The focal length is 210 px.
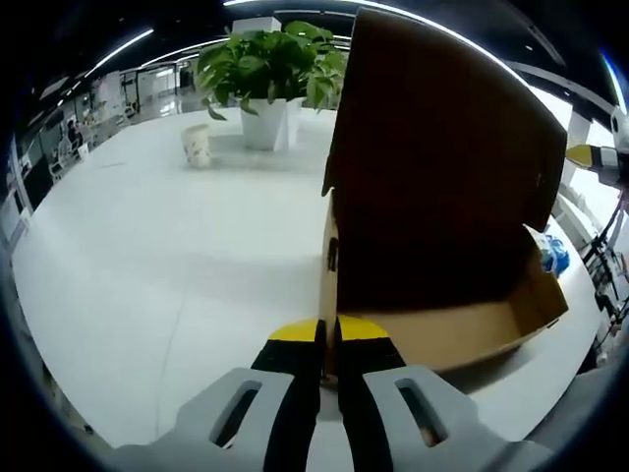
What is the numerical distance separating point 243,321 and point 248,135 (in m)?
0.414

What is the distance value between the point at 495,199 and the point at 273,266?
26.4 cm

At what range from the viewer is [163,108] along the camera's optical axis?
316.3cm

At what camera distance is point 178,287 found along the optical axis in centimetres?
18.6

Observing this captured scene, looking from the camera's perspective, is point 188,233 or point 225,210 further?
point 225,210

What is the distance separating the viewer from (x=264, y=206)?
305 mm

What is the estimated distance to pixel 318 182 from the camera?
0.370 metres

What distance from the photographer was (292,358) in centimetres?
7.1

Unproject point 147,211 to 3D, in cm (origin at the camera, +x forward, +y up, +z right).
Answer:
(26.5, 2.8, -30.5)

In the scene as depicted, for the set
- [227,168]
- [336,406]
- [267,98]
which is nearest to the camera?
[336,406]

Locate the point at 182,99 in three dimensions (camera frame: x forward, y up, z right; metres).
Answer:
(3.632, 3.268, -3.604)

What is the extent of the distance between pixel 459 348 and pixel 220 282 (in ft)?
0.872

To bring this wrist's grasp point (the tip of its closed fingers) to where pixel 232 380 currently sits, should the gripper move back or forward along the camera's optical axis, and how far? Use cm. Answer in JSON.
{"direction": "back", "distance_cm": 7.3}

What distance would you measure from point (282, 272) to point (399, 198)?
0.144 m

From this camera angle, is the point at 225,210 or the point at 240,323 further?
the point at 225,210

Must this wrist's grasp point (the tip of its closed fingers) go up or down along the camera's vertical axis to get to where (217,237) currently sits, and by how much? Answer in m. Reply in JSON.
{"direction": "up", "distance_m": 0.038}

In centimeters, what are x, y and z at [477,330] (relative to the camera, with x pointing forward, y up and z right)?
(16.9, -11.9, 17.7)

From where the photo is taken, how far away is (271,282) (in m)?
0.212

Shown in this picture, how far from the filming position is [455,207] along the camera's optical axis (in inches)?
7.13

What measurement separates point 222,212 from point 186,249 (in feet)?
0.265

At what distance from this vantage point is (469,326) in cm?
17.4

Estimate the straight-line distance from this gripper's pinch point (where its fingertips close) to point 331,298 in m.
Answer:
0.018

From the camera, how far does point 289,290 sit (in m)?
0.208

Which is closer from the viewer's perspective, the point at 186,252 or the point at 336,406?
the point at 336,406

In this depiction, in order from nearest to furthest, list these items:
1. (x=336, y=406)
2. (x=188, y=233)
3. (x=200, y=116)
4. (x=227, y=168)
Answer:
(x=336, y=406) < (x=188, y=233) < (x=227, y=168) < (x=200, y=116)

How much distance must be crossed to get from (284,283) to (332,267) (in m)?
0.101

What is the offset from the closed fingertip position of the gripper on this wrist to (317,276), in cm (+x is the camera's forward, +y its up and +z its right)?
(10.0, -0.3, -0.4)
